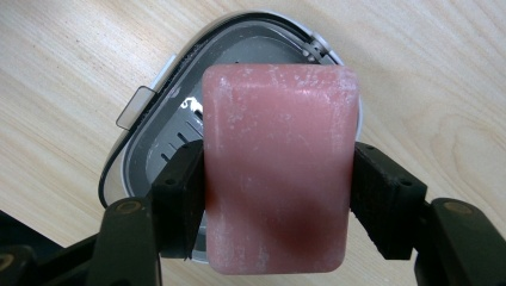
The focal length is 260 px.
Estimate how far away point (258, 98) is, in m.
0.077
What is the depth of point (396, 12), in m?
0.141
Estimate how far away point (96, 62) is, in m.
0.160
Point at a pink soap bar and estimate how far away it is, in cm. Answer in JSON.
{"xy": [279, 109], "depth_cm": 7.7}
